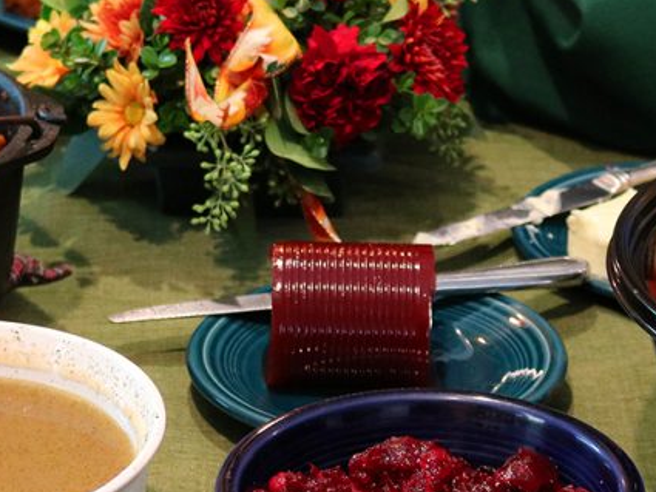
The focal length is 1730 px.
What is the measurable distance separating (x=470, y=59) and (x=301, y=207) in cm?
34

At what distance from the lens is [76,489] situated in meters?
1.06

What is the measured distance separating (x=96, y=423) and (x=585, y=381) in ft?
1.34

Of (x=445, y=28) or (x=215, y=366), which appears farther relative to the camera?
(x=445, y=28)

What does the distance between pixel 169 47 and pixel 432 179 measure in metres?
0.32

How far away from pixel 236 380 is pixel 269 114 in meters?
0.30

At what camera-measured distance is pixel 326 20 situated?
4.98 ft

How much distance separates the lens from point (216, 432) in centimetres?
127

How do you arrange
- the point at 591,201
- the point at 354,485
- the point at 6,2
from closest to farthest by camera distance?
the point at 354,485 → the point at 591,201 → the point at 6,2

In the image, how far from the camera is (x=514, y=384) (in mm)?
1287

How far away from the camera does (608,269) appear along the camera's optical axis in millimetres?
1122

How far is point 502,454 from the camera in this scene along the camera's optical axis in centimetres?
116

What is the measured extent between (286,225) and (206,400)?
1.04 feet

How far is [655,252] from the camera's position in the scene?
3.95ft

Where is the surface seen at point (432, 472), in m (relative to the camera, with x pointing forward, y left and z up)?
(1.10, -0.07, -0.14)

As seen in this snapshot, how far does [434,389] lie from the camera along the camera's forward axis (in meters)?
1.22

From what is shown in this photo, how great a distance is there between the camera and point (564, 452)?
1143mm

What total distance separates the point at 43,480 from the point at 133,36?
1.76 feet

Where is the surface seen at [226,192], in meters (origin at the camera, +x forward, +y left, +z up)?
(1.47, 0.09, 0.05)

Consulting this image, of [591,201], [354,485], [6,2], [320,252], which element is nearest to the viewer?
[354,485]

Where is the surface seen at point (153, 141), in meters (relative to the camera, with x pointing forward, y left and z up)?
(1.49, 0.15, 0.09)

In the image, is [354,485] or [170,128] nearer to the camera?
[354,485]

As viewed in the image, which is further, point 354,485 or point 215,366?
point 215,366
